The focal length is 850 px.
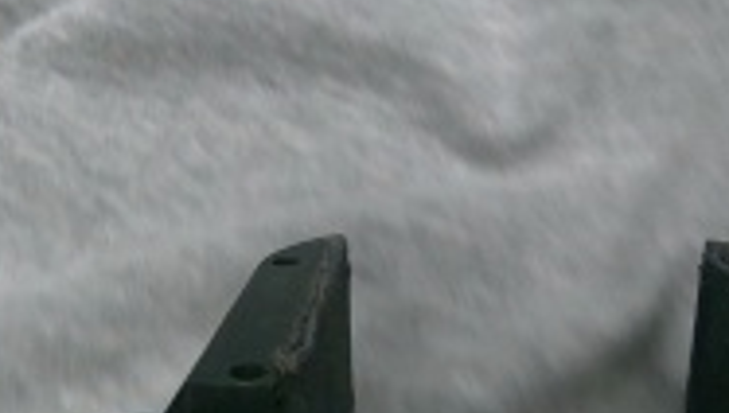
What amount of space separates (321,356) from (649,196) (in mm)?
58

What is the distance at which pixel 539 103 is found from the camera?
0.14 m

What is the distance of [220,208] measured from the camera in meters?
0.13

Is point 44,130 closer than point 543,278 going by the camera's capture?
No

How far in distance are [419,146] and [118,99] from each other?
2.02 inches

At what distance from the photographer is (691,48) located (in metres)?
0.14

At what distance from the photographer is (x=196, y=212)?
0.13m

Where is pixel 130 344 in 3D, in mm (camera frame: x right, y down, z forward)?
(-29, 17, 108)

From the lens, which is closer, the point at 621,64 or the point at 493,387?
the point at 493,387

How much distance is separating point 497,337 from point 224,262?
38 millimetres

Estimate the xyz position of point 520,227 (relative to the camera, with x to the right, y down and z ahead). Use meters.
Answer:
(0.022, 0.003, 0.116)

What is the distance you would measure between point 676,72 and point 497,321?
0.189 feet

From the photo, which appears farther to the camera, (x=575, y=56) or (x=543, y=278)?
(x=575, y=56)

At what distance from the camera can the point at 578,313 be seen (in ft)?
0.35

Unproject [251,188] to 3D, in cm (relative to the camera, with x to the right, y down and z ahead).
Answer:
(-1.6, -0.2, 13.0)

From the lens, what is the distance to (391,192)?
12.3cm

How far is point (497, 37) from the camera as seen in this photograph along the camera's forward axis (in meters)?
0.15

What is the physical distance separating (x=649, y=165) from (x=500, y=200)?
0.03m

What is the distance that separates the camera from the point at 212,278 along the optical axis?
0.11 metres

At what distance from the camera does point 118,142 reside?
0.474ft

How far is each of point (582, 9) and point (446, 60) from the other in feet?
0.08
